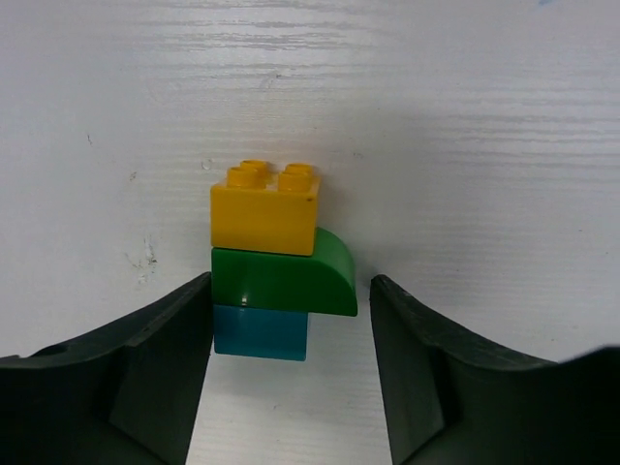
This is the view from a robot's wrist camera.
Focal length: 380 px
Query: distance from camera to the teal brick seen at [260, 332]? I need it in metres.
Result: 0.125 metres
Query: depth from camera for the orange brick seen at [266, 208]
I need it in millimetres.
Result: 110 millimetres
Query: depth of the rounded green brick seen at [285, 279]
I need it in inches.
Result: 4.6 inches
